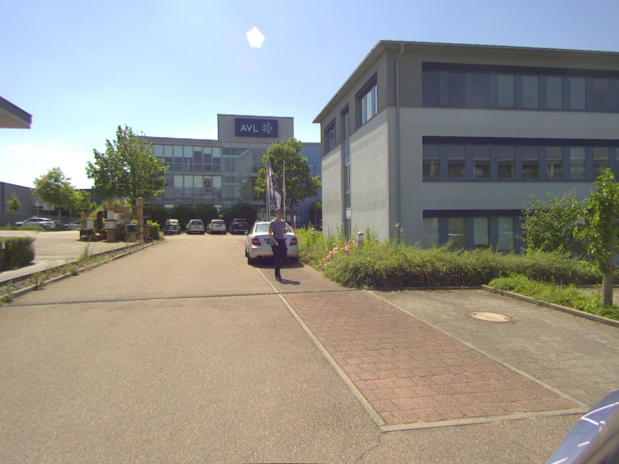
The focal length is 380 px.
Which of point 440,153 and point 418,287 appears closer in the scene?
point 418,287

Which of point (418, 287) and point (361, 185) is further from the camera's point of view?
point (361, 185)

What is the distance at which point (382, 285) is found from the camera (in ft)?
28.6

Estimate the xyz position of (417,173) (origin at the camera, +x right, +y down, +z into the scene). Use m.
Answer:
(4.75, -2.51, 17.29)

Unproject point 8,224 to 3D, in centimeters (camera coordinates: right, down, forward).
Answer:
(-4008, -94, 4869)

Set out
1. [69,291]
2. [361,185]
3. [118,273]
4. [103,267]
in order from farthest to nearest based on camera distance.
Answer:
[361,185] → [103,267] → [118,273] → [69,291]

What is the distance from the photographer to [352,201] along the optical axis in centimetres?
2250

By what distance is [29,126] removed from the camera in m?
13.8

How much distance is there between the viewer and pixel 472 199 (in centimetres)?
1780

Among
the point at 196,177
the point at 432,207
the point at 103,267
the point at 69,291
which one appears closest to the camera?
the point at 69,291

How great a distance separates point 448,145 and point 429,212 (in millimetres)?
3090

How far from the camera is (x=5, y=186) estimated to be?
2958 inches

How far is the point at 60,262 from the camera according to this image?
11.6 meters

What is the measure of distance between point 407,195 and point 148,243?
16105mm

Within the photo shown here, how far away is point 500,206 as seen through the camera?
59.4ft

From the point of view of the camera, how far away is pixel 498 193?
18.1 metres

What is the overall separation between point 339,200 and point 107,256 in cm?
1488

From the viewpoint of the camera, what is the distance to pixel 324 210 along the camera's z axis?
2987 centimetres

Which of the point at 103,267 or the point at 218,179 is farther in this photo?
the point at 218,179

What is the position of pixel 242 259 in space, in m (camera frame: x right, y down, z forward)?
(-2.56, 0.99, 14.53)

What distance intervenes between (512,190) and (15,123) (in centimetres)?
2058

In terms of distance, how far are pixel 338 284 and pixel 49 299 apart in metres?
5.98

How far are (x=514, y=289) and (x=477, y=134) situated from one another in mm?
11481
